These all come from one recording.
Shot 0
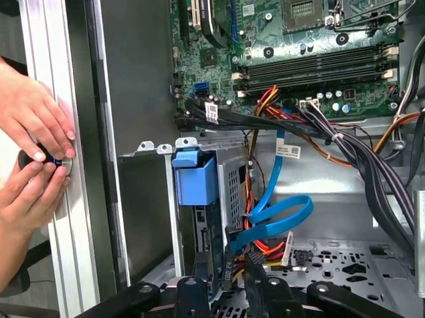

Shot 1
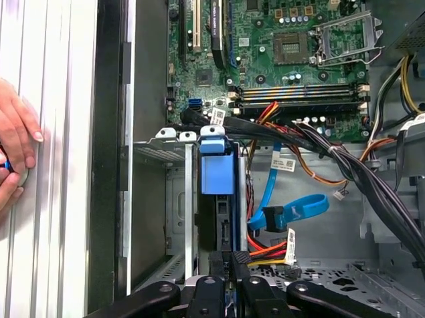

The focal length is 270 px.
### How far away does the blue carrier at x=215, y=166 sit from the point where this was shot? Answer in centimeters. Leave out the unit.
18.2

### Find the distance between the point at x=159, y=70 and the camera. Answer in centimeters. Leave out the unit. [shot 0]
30.3

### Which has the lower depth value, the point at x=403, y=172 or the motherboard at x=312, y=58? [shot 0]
point at x=403, y=172

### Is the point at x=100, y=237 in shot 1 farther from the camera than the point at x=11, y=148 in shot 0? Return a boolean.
false

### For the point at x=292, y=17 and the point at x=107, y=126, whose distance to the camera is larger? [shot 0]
point at x=292, y=17

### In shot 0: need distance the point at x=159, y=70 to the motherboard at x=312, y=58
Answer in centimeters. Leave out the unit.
16.7

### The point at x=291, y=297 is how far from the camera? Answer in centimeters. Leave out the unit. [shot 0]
9.8

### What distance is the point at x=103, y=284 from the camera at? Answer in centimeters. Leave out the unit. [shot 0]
20.7

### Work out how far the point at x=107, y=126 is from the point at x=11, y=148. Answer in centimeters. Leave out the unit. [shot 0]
50.6

